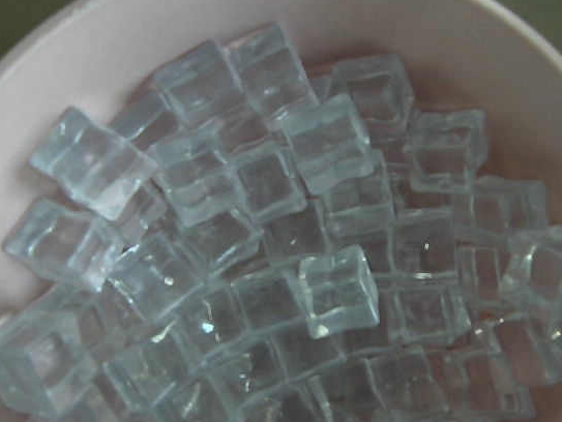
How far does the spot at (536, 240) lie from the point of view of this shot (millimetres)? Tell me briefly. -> It's about 151 millimeters away.
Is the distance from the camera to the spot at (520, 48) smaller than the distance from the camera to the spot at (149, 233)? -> yep
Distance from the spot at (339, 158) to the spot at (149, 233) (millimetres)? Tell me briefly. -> Roughly 69 millimeters in a straight line.
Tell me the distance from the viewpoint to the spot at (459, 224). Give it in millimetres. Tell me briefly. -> It's about 164 millimeters away.
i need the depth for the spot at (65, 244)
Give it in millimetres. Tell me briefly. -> 148 millimeters or so.
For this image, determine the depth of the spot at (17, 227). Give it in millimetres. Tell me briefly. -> The spot at (17, 227) sits about 147 millimeters away.
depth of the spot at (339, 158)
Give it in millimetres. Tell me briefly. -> 157 millimeters, roughly.
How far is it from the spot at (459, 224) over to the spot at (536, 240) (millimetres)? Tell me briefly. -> 24 millimeters or so.
